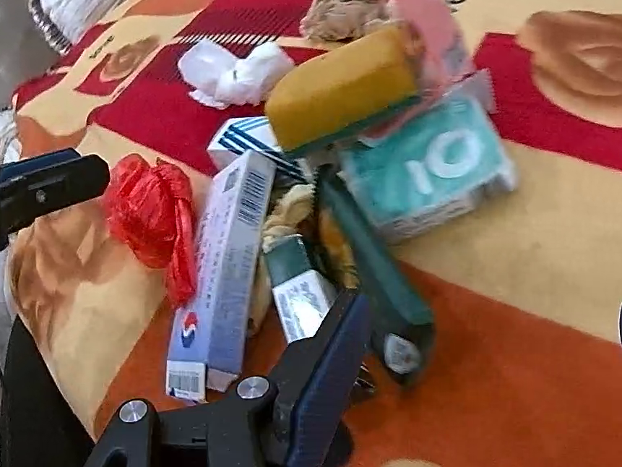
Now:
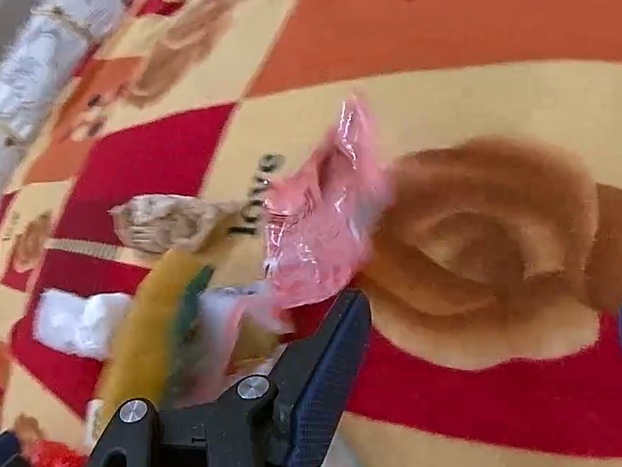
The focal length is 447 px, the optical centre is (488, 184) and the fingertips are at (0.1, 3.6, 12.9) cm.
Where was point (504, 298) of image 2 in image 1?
out of view
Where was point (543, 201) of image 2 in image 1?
out of view
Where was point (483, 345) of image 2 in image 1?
[619, 115]
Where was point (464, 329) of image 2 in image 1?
[606, 104]
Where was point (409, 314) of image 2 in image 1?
[568, 89]
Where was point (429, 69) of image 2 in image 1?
out of view
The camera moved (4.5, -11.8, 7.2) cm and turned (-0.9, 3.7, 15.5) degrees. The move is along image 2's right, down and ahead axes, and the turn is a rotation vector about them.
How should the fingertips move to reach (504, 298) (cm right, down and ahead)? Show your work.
In image 1: out of view, so can't triangulate
Depth by eye ~ 17.0 cm
Right of the camera ~ 0.6 cm
Down from the camera ~ 4.5 cm
Offset = (right, down, depth) - fingertips = (0.6, 4.5, 17.0) - (0.1, 3.6, 12.9) = (0.5, 0.9, 4.1) cm
Between the fingers? no
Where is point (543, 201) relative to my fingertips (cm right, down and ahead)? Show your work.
In image 1: out of view, so can't triangulate
Depth by eye ~ 18.8 cm
Right of the camera = (x - centre x) * depth / focal length = (543 - 488) * 18.8 / 447 = 2.3 cm
Down from the camera = (y - centre y) * depth / focal length = (201 - 184) * 18.8 / 447 = 0.7 cm
Offset = (right, down, depth) - fingertips = (2.3, 0.7, 18.8) - (0.1, 3.6, 12.9) = (2.2, -2.9, 5.9) cm
Between the fingers? no
